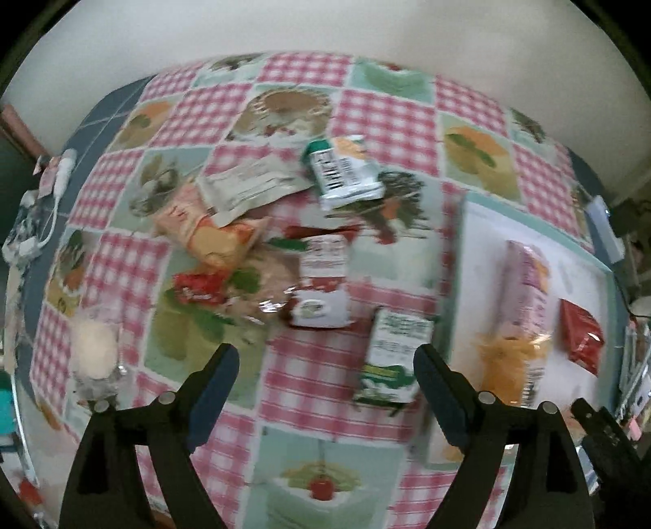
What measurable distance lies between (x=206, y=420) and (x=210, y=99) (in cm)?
37.4

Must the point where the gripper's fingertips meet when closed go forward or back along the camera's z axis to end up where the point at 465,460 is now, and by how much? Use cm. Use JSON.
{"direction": "back", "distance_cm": 8.6}

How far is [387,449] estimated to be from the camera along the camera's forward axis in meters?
0.159

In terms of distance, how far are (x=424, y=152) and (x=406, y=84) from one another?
0.129 meters

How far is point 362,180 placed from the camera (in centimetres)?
19.3

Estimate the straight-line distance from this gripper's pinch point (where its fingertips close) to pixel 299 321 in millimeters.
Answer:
37

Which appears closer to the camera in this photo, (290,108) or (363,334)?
(363,334)

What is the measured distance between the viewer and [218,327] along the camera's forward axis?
18.6cm

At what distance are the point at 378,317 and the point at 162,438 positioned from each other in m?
0.143

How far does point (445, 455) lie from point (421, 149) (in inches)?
11.62

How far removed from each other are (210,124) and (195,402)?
0.314 metres

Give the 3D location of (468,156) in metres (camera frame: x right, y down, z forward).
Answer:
(0.169, -0.144, 0.233)

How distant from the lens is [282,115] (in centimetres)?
24.7

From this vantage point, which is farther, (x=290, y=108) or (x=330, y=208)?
(x=290, y=108)

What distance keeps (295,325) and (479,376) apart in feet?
0.523

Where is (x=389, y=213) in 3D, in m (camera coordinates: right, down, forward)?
(0.058, -0.059, 0.212)

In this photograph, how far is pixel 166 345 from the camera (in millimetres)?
181

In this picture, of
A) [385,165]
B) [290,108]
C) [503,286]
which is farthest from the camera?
[290,108]

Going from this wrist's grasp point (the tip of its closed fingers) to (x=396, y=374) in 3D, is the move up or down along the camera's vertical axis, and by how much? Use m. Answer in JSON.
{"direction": "down", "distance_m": 0.028}

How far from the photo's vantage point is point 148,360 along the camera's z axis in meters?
0.176

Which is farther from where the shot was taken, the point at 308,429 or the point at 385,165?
the point at 385,165

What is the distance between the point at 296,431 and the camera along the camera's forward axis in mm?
165

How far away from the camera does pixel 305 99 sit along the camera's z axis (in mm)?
251

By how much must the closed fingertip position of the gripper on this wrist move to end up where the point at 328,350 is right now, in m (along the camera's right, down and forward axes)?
(0.003, 0.018, 0.052)

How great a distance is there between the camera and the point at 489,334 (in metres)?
0.180

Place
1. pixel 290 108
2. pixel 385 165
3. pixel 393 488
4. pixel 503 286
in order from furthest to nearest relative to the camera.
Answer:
pixel 290 108 > pixel 385 165 > pixel 503 286 > pixel 393 488

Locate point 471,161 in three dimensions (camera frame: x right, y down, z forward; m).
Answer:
(0.172, -0.138, 0.232)
